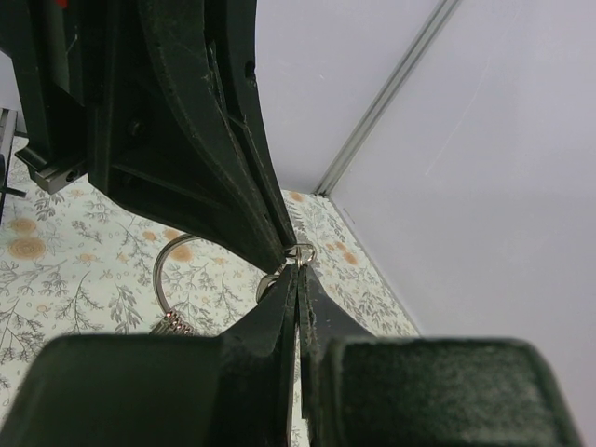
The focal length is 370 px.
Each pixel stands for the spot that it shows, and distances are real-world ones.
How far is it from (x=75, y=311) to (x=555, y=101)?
2.632 ft

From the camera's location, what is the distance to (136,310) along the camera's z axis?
472 millimetres

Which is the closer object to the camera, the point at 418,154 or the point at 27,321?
the point at 27,321

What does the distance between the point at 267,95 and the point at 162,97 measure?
73.2cm

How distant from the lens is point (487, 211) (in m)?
0.70

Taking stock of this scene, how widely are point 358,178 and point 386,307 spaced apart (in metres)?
0.37

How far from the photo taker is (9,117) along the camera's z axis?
0.62 m

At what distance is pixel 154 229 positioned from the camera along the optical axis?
596 millimetres

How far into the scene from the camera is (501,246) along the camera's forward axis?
0.68 metres

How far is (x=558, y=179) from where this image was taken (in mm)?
612

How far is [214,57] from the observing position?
0.11 m

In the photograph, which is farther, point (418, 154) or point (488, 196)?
point (418, 154)

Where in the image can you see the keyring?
(156,270)

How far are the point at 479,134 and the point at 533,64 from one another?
5.77 inches

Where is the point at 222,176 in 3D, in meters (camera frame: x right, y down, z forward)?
(-0.028, -0.018, 0.128)

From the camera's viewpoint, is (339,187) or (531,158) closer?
(531,158)

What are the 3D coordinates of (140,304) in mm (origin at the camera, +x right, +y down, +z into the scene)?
(-214, 103, 481)

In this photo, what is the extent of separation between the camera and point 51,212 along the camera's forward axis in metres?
0.52
